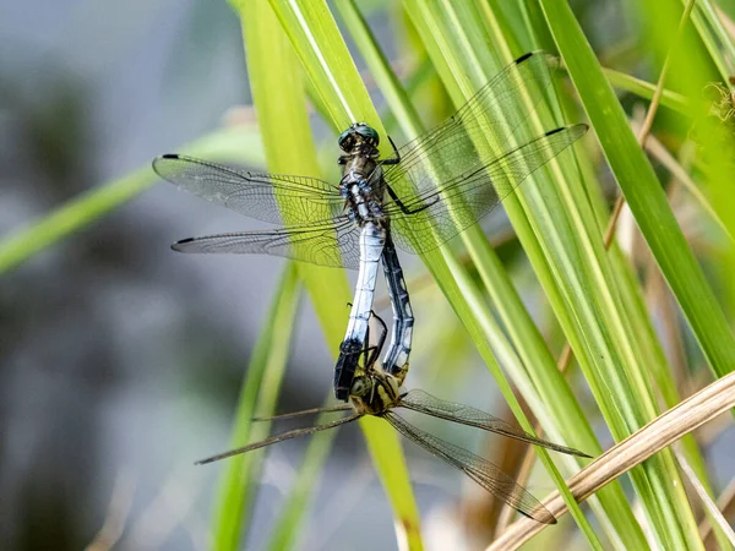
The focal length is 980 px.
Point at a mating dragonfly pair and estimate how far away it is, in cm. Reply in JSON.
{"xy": [388, 222], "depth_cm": 19.0}
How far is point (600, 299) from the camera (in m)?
0.156
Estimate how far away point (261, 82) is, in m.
0.181
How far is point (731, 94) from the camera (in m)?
0.170
